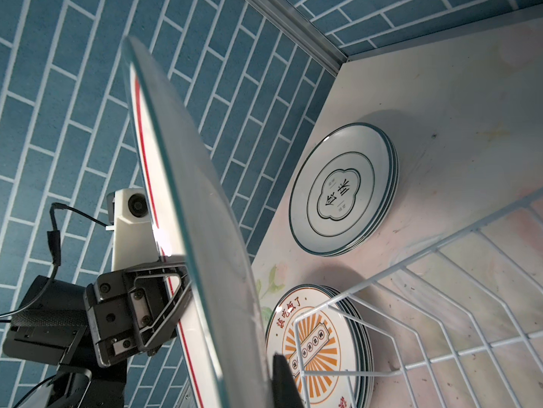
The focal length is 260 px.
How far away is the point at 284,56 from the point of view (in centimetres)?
56.3

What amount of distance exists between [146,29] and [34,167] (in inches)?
11.46

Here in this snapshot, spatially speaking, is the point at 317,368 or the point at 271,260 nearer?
the point at 317,368

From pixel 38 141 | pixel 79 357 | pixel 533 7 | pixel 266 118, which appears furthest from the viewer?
pixel 266 118

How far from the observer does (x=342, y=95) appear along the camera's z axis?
52.7 centimetres

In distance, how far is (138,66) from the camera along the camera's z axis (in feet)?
0.229

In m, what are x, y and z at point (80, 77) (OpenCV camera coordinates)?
(-0.317, -0.193, 0.425)

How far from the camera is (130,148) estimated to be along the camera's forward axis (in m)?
0.482

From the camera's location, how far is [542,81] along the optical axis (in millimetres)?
269

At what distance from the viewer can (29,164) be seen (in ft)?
1.383

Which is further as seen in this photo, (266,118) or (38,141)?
(266,118)

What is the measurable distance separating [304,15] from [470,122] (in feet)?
1.224

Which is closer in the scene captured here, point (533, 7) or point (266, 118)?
point (533, 7)

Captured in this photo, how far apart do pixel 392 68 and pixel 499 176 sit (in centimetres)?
24.6

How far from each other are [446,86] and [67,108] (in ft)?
1.877

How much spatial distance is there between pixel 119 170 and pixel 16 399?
52.1cm

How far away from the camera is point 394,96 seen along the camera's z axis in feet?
1.362

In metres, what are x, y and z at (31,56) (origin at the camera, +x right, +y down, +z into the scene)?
(-0.370, -0.210, 0.395)

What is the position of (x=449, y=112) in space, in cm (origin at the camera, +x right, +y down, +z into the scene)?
(21.9, -10.4, 33.6)

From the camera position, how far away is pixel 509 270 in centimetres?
23.7

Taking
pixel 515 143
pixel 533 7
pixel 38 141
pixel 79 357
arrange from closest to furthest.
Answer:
pixel 79 357 → pixel 515 143 → pixel 533 7 → pixel 38 141

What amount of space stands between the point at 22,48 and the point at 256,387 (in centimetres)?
56.1

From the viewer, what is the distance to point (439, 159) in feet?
1.070
